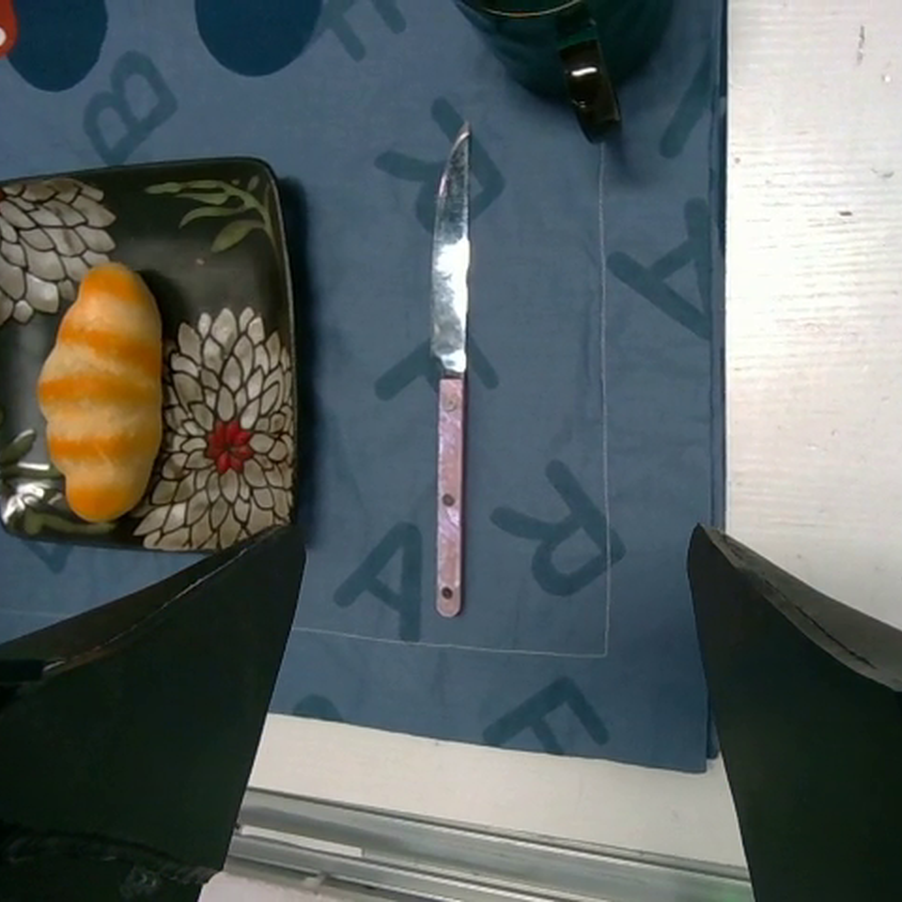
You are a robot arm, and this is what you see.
Query: Which side of the plate at pixel 196,226 do I nudge, left or right, so it ends up farther from the middle of the image?
Result: right
Query: Is the plate at pixel 196,226 closer to the right or left edge of the photo?
Result: left
